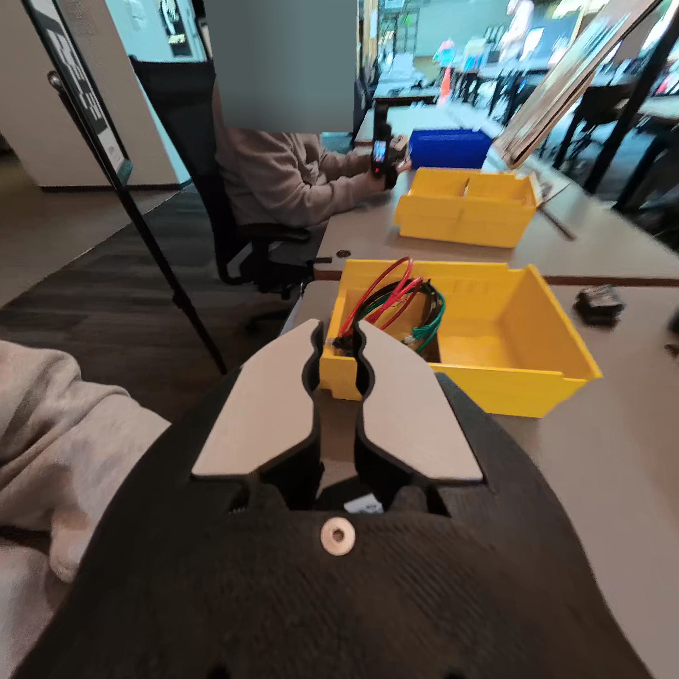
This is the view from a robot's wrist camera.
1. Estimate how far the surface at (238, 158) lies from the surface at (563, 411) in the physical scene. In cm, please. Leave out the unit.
88.8
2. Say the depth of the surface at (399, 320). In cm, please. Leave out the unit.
49.5
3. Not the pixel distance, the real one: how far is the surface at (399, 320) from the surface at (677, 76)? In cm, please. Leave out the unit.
628.5
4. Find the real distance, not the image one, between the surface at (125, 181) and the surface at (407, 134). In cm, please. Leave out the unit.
151.1
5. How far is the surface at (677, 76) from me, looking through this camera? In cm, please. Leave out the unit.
367.5
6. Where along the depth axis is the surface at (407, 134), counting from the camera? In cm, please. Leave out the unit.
156.5
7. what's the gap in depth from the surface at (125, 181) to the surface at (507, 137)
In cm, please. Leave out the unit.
30.9
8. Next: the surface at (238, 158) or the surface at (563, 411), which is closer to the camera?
surface at (563, 411)
